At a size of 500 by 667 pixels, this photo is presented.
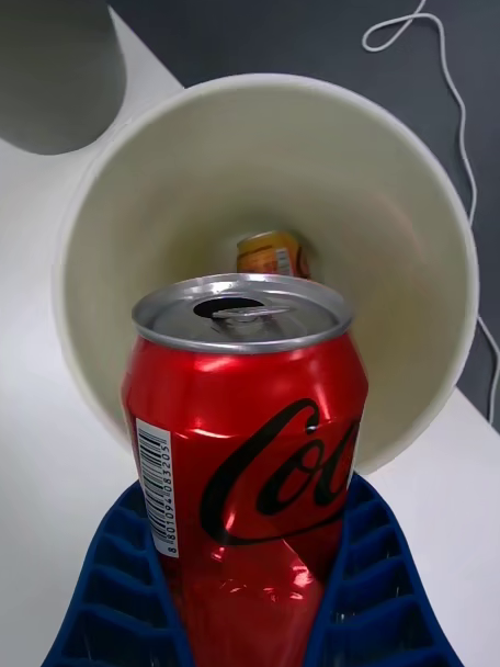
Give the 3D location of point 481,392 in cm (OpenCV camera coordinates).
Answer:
(64.4, 16.3, 118.7)

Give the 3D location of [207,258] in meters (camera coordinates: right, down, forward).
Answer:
(-0.041, -0.073, 0.419)

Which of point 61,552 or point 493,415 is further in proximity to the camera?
point 493,415

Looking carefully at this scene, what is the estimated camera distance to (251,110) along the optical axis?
22.5cm

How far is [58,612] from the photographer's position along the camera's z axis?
0.439 metres

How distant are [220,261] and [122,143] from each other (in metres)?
0.227

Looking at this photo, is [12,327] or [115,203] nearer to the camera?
[115,203]

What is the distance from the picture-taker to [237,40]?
116.9 centimetres

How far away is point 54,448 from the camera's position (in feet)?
1.461

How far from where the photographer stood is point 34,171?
44.9 cm

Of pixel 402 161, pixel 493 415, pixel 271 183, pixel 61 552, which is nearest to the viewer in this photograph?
pixel 402 161

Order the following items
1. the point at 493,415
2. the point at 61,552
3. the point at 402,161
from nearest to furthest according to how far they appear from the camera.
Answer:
the point at 402,161, the point at 61,552, the point at 493,415

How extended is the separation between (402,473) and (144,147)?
393mm

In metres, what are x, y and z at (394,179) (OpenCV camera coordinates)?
(0.078, -0.084, 0.234)

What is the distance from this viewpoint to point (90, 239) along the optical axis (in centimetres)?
23.1

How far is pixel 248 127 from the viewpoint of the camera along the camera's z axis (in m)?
0.239

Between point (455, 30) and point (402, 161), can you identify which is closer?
point (402, 161)

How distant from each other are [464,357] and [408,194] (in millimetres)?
92

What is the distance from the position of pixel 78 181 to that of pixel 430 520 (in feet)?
1.673

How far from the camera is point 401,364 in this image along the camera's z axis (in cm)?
25.6

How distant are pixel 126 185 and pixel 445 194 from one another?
165mm

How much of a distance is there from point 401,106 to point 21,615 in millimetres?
1336

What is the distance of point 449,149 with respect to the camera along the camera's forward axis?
1170 mm
